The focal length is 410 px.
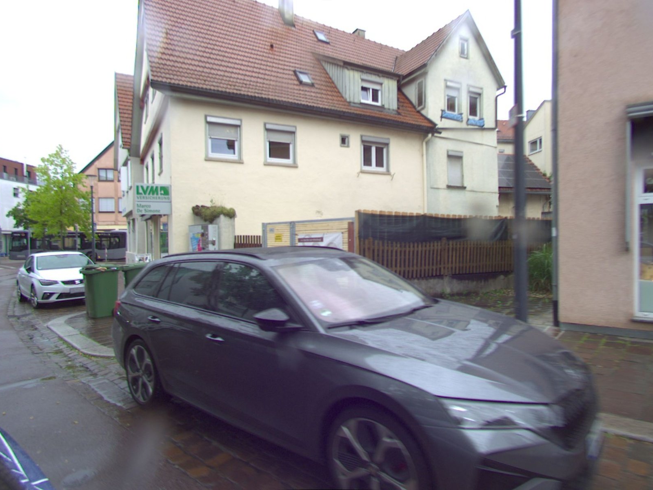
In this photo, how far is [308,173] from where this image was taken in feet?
45.2

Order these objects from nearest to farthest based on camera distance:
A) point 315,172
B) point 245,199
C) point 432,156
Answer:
1. point 245,199
2. point 315,172
3. point 432,156

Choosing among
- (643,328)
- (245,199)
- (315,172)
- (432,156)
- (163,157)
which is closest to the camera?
(643,328)

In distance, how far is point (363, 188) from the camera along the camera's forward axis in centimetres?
1480

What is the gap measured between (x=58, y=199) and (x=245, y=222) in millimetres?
13662

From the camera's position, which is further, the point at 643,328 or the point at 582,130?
the point at 582,130

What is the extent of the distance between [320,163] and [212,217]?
4.37m

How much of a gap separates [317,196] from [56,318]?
817cm

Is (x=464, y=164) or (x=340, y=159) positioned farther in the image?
(x=464, y=164)

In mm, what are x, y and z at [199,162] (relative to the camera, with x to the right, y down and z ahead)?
(-3784, -2393, 12160)

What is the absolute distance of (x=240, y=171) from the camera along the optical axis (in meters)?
12.7

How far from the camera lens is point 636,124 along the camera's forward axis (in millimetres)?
5090

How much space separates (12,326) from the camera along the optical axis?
8.35m

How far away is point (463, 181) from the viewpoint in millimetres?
17130

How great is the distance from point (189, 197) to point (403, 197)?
25.6 ft

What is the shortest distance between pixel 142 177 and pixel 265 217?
12069 millimetres

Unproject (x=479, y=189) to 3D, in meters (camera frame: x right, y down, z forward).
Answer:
(6.63, -2.32, 17.58)

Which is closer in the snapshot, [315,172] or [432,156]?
[315,172]

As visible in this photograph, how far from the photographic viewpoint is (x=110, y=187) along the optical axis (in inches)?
1771

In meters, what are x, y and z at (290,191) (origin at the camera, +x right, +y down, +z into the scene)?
(-1.19, -1.72, 13.50)

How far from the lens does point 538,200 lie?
26.4 meters

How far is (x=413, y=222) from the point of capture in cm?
938

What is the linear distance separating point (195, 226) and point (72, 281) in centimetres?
340
